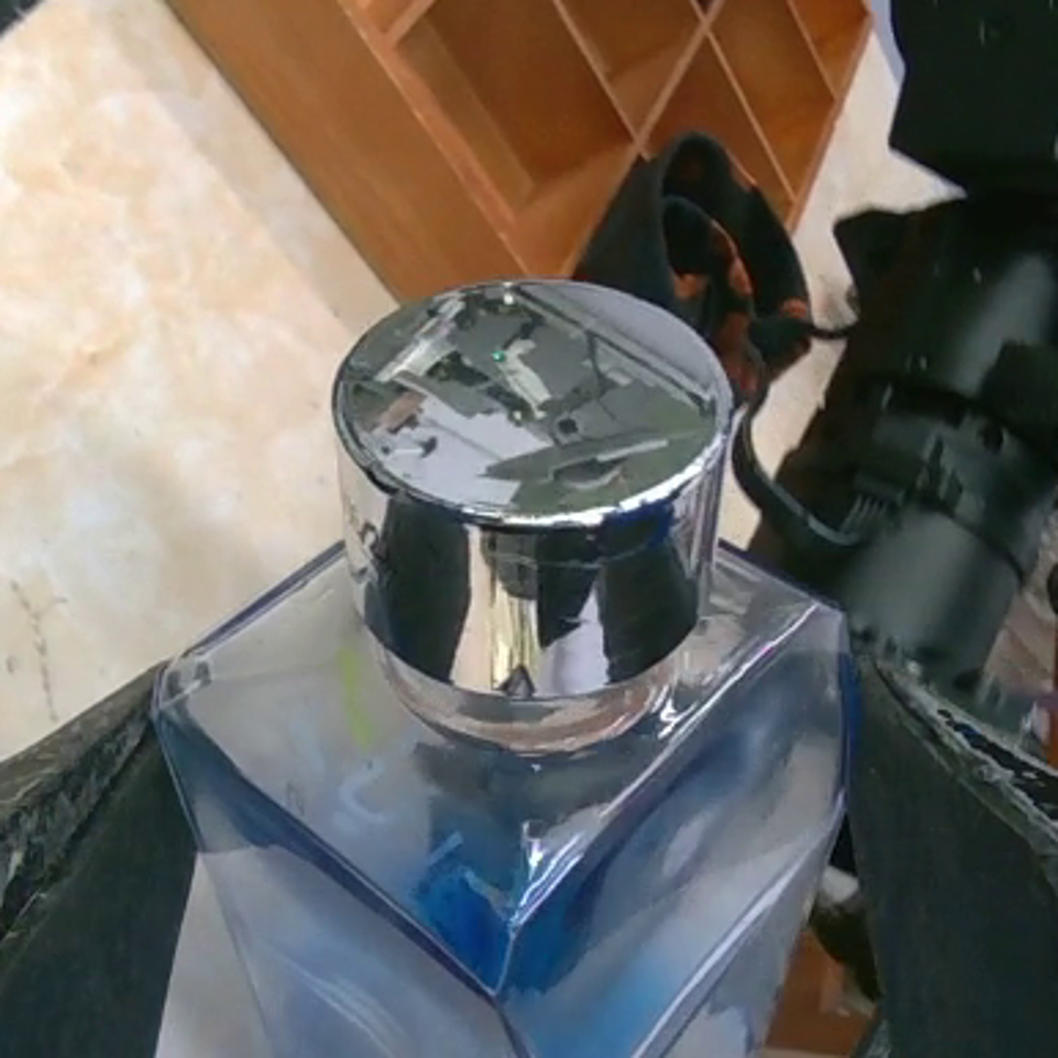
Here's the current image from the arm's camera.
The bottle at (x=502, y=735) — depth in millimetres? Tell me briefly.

Depth: 115 mm.

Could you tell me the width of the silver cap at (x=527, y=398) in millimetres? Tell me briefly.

My estimate is 32 mm.

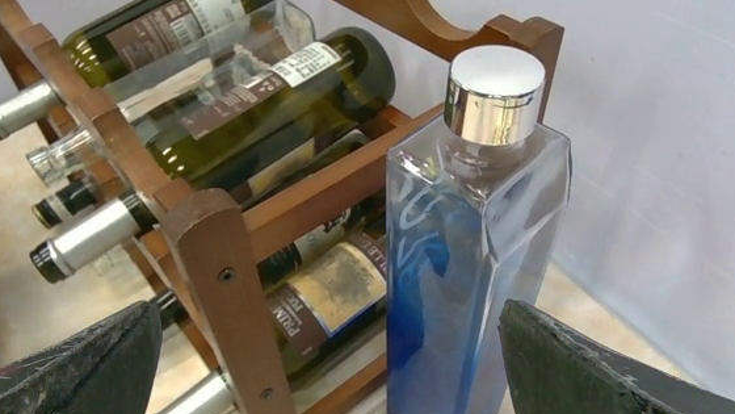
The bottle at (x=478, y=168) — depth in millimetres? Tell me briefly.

Depth: 217 mm.

